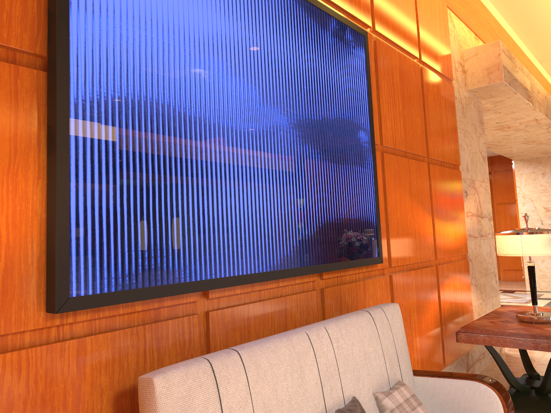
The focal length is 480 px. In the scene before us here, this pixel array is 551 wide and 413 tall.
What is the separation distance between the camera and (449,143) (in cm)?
419

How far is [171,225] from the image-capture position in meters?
1.68

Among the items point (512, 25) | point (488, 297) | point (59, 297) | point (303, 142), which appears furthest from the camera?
point (512, 25)

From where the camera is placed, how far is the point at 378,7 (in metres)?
3.32

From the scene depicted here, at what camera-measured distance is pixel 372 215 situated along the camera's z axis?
283 cm

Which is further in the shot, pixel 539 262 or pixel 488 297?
pixel 539 262

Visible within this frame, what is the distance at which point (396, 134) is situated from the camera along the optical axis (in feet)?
11.0

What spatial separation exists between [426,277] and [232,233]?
2.10 metres

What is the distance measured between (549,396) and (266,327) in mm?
2541

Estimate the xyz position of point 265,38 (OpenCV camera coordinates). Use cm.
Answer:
(-5, -68, 220)

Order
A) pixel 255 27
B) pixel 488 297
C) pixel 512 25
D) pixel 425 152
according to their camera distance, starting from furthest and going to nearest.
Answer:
pixel 512 25
pixel 488 297
pixel 425 152
pixel 255 27

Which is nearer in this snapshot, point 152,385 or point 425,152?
point 152,385

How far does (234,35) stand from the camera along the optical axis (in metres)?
2.04

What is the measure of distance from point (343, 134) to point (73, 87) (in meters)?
1.58

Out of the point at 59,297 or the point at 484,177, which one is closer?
the point at 59,297

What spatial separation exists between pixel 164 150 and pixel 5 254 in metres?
0.60

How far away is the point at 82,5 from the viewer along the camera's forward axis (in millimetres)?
1491

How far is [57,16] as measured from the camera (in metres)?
1.42

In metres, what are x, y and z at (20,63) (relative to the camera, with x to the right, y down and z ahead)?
(-0.75, -0.36, 1.40)

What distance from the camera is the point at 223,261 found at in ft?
6.08

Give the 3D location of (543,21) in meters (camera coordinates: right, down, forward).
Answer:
(3.79, -2.35, 6.75)

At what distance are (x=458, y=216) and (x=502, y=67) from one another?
1661 millimetres

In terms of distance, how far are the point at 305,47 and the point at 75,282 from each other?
5.39 ft
